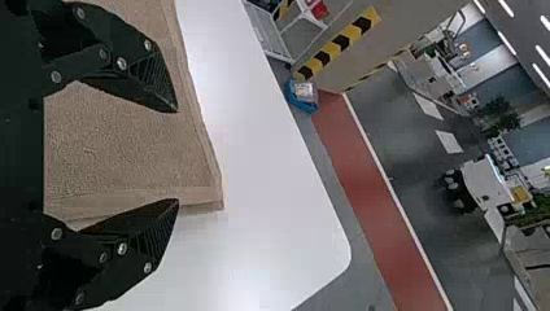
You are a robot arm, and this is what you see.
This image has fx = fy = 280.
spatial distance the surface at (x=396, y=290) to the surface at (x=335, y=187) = 87 centimetres
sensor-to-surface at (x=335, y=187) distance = 210 centimetres
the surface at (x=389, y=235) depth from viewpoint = 235 centimetres
